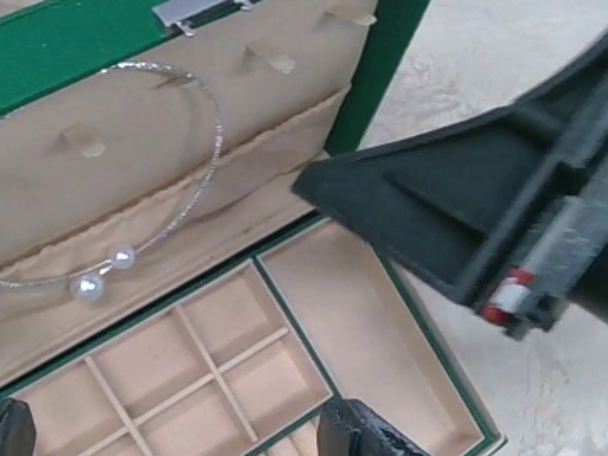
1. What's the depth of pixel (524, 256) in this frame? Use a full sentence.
The distance between the lens and pixel (524, 256) is 23.3cm.
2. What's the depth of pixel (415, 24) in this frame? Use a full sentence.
The distance between the lens and pixel (415, 24) is 31.8cm.
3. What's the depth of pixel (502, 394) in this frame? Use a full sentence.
The distance between the lens and pixel (502, 394) is 47.7cm.
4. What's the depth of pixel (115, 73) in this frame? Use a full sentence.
The distance between the lens and pixel (115, 73) is 23.6cm.
